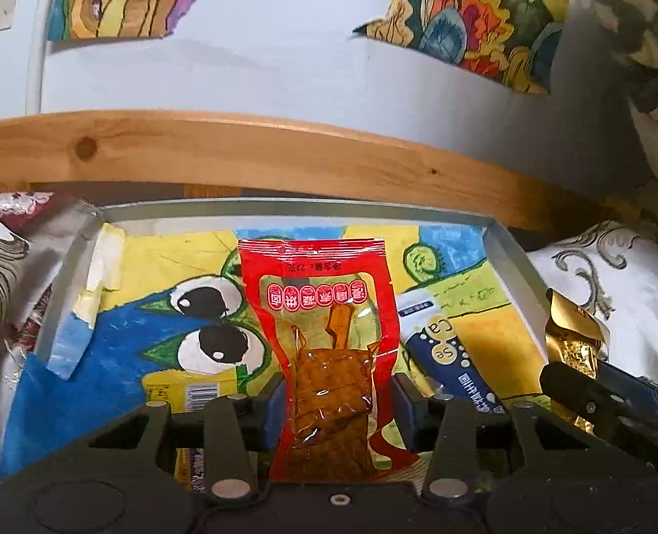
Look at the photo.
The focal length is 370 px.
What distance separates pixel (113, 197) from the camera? ~25.6 centimeters
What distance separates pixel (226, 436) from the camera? ~7.6 centimeters
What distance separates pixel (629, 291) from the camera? ~24.1 centimeters
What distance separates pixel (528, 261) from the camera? ~28.3 centimeters
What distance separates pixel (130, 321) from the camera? ~22.2 centimeters
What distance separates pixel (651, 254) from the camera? ~25.0 centimeters
